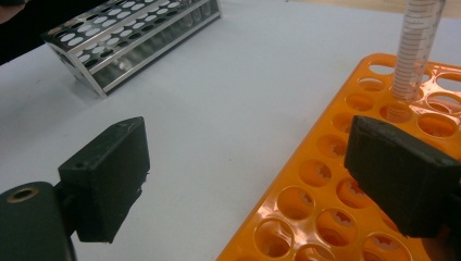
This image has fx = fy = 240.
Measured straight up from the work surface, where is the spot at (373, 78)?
0.048 metres
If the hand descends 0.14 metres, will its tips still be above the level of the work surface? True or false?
False
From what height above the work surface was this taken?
0.178 metres
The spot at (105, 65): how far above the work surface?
0.037 metres
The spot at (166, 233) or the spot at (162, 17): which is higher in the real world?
The spot at (162, 17)
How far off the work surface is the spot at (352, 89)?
0.049 metres
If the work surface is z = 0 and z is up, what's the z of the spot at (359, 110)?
0.049 metres
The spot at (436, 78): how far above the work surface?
0.049 metres
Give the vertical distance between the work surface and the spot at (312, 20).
0.000 metres
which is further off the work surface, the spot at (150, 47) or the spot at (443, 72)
The spot at (443, 72)
